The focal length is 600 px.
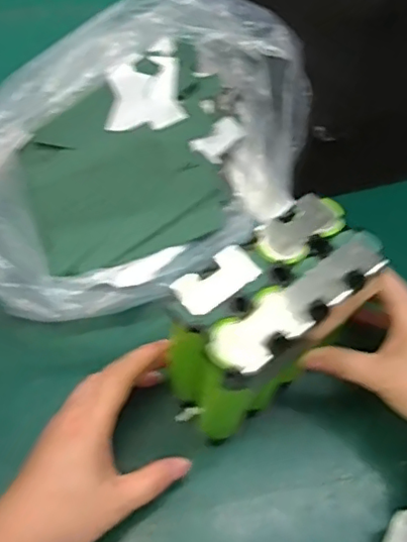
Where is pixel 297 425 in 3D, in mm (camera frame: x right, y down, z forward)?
(74, 118, 490)

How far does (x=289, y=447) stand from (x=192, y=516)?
0.289 ft

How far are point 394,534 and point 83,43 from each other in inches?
17.19

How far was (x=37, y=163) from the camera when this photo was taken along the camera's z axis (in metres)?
0.554

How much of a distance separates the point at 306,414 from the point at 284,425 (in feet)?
0.064

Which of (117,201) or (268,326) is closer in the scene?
(268,326)

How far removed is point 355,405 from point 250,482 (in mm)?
100

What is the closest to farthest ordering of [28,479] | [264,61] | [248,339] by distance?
[248,339]
[28,479]
[264,61]

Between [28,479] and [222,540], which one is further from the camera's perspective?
[222,540]

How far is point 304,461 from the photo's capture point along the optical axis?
18.95 inches

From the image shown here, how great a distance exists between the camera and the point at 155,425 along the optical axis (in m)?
0.489

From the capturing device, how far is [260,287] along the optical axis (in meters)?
0.376

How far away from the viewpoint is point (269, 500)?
0.473m

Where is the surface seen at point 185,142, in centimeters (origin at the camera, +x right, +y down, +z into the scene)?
(-1.8, -12.6, 56.9)

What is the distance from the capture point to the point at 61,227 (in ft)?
1.760

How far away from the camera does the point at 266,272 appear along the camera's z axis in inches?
15.05

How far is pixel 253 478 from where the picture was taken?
480 millimetres

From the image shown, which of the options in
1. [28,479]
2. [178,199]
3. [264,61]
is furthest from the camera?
[178,199]

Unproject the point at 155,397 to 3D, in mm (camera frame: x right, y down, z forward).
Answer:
(-38, 96, 486)

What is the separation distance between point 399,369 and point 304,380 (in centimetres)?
9.3

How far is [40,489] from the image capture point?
388mm

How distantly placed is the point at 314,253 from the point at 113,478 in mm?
193
